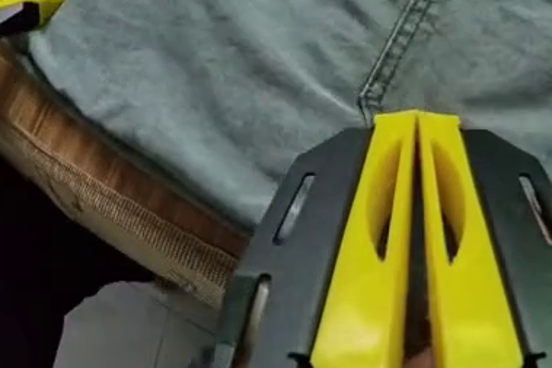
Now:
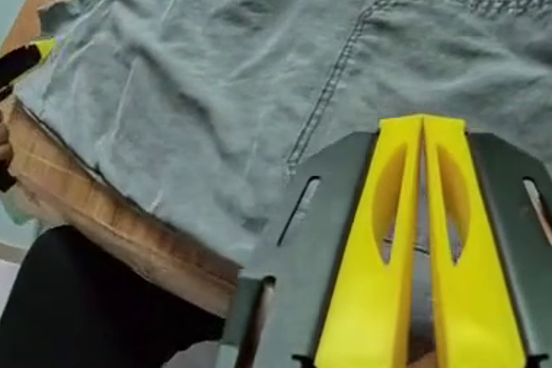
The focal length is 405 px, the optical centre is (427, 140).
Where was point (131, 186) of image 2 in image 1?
[70, 77]
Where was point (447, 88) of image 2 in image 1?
out of view
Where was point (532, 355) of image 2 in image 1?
on the gripper
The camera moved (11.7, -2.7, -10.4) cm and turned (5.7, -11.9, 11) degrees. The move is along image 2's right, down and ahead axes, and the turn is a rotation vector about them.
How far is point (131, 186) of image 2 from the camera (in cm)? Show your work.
In image 1: (70, 77)
Lens distortion: too large to triangulate
Estimated depth ≈ 36.9 cm
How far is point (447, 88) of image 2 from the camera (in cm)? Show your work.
In image 1: out of view, so can't triangulate
Estimated depth ≈ 29.8 cm
